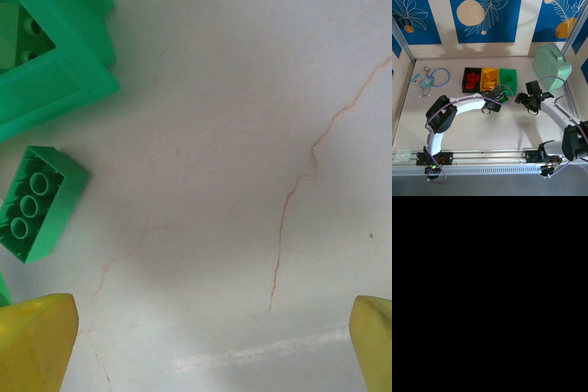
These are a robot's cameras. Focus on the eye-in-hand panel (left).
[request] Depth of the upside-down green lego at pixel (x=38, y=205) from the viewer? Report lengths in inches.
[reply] approximately 7.2 in
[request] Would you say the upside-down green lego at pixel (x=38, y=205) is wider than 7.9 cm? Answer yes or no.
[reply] no
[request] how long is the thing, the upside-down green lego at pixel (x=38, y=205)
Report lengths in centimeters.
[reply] approximately 6.8 cm
